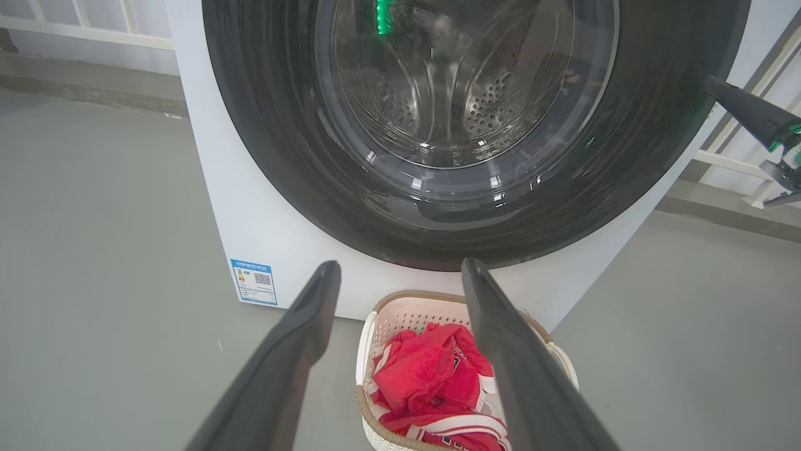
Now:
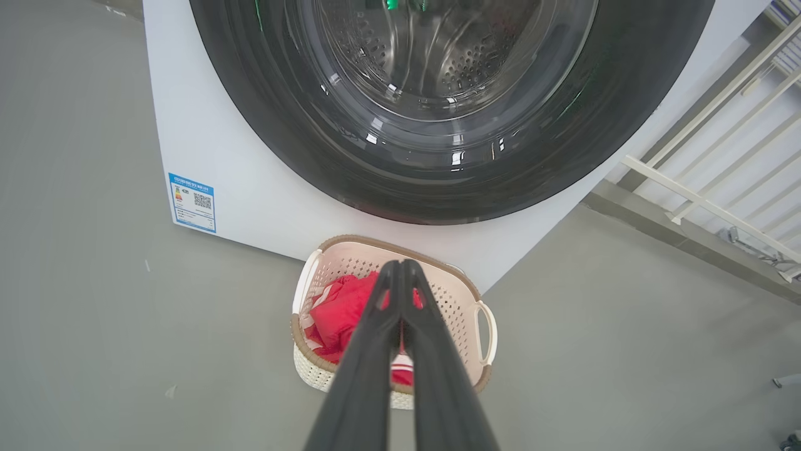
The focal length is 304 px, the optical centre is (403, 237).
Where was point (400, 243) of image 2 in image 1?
[452, 292]
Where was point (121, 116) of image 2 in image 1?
[186, 209]
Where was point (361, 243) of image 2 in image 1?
[413, 297]
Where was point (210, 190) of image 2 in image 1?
[268, 269]
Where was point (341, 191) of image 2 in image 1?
[386, 253]
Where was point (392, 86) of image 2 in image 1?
[423, 144]
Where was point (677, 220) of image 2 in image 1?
[758, 204]
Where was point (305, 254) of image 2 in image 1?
[361, 315]
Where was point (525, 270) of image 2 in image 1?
[594, 293]
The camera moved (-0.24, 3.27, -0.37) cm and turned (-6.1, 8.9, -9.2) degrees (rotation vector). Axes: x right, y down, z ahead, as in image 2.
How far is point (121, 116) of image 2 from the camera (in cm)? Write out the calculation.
Match in image 1: (186, 209)
Lens distortion: too large to triangulate
Estimated depth ~ 69.9 cm
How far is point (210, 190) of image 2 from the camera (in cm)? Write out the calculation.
Match in image 1: (268, 269)
Lens distortion: small
Corrected for the turn = (268, 269) rotated by (6.1, -8.9, 9.2) degrees = (206, 210)
Disparity in y = 210 - 190 = 20 px
Pixels from centre = 210 - 237 = -27 px
Depth = (focal length * move down - pixels from centre * move ahead) / disparity = (304 * 3.27 - (-27) * (-0.37)) / 20 = (994.08 - 9.99) / 20 = 984.09 / 20 = 49.2 cm
